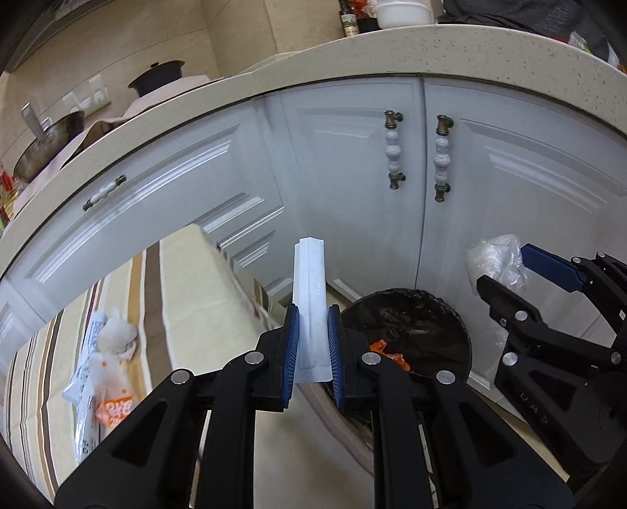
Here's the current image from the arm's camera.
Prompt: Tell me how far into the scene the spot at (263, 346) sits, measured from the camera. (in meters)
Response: Somewhere near 0.087 m.

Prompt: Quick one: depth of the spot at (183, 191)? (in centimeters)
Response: That's 47.3 cm.

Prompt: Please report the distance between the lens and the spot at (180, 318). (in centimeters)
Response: It's about 21.1 cm away.

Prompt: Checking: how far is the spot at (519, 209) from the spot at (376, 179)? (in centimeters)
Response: Close to 23.8 cm.

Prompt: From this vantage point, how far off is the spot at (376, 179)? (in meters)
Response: 0.389 m, roughly.

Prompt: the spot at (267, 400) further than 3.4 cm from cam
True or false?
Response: true

